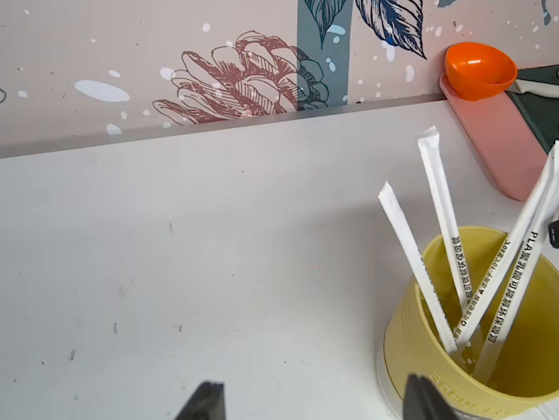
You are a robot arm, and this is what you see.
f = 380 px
**Question:** How far must the jaws travel forward to reach the level of the container seen at (543, 356), in inches?
**Answer:** 5.2in.

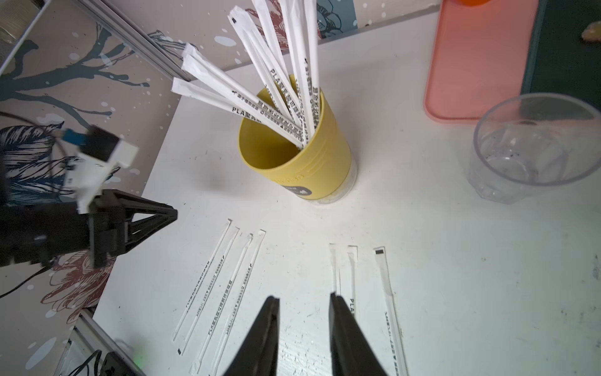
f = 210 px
**Question:** How far must the jaws travel forward to reach the level of the yellow cup, in inches?
**Answer:** 6.3in.

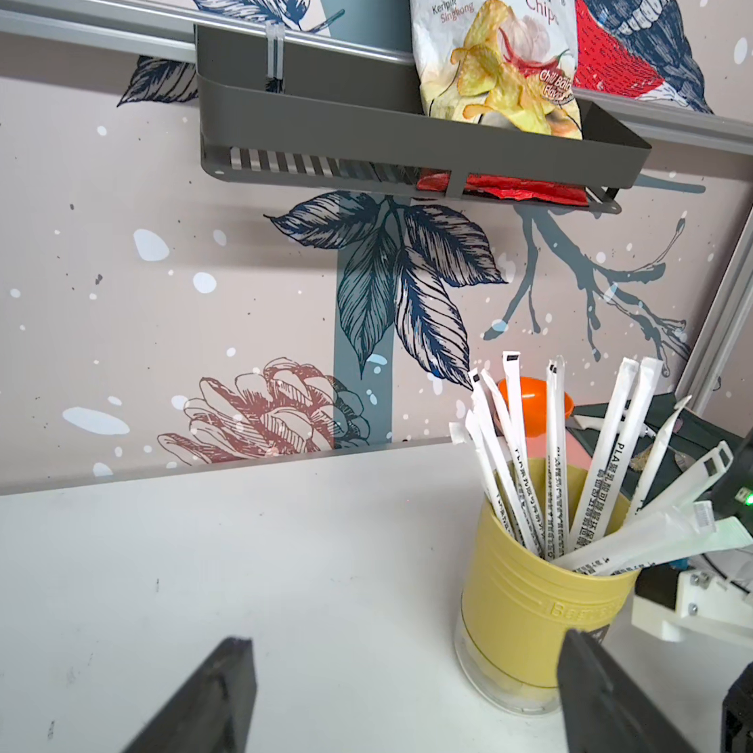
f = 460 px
**Question:** How far must the jaws travel forward to reach the level of the yellow cup, in inches?
**Answer:** 5.8in.

